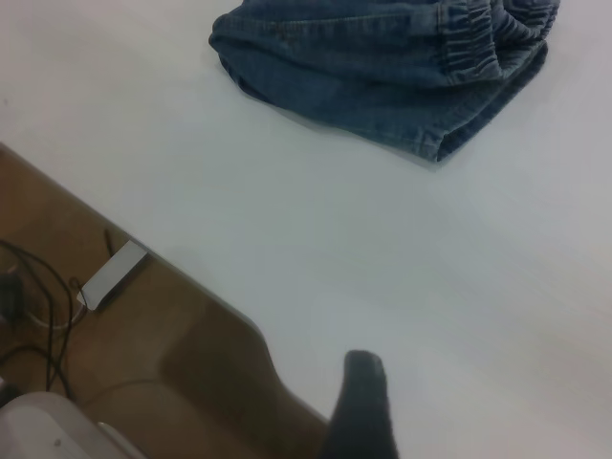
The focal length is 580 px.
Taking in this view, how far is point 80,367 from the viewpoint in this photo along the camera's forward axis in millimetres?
1343

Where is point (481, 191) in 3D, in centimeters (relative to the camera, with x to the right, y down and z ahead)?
(15.1, -3.6, 48.8)

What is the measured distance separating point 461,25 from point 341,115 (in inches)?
4.79

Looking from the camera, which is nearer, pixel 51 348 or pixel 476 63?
pixel 476 63

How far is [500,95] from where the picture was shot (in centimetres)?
53.2

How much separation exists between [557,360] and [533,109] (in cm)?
23.3

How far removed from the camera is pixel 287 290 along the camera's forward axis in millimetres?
456

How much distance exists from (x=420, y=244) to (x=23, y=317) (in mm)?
1231

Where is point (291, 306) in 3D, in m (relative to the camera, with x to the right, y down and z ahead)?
(-0.007, 0.056, 0.449)

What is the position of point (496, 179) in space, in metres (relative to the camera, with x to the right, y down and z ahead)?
(0.165, -0.047, 0.492)

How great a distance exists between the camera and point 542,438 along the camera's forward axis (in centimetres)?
39.1

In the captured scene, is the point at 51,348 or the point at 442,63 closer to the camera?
the point at 442,63

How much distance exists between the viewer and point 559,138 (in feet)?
1.669

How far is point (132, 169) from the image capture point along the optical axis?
0.527 meters

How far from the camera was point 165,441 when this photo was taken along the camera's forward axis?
1.252m

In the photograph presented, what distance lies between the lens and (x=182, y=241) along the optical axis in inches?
19.09

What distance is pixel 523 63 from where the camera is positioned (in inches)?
20.60

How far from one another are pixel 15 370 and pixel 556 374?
50.26 inches

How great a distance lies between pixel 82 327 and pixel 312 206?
1069 mm

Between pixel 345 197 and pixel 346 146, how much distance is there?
0.054 metres
